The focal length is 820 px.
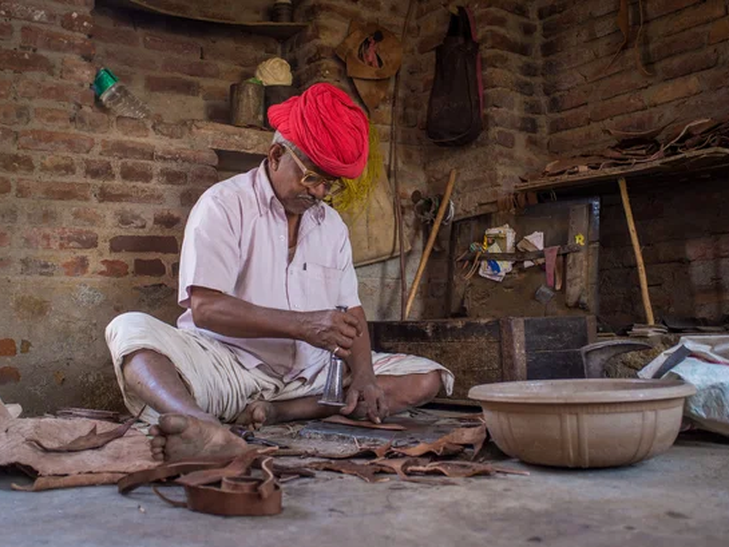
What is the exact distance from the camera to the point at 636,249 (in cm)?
422

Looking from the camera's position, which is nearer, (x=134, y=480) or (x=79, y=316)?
(x=134, y=480)

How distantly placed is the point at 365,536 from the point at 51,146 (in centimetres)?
291

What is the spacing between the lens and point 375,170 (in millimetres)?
4860

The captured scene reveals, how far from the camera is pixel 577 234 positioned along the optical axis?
4485mm

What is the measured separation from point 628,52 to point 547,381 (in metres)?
2.81

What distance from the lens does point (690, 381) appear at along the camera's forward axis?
2582 mm

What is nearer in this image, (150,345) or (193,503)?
(193,503)

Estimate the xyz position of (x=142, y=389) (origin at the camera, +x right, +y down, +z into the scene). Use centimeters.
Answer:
(-73, 38, 269)

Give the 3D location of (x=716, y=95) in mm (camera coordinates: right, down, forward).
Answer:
(1822, -922, 4244)

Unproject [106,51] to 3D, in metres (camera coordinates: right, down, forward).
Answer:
(-1.38, -1.18, 4.34)

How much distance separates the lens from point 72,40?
12.6ft

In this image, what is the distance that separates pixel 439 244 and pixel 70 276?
7.43 feet

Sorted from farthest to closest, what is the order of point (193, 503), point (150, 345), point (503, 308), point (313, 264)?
point (503, 308), point (313, 264), point (150, 345), point (193, 503)

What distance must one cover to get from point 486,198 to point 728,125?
1439mm

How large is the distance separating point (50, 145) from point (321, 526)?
9.21 feet

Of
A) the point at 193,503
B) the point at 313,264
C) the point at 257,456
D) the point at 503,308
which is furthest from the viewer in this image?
the point at 503,308

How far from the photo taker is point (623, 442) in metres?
2.04

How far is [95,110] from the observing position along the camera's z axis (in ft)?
13.0

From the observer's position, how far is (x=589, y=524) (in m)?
1.58

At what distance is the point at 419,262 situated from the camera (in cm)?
512

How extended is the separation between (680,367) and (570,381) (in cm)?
43

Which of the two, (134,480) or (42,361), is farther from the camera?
(42,361)
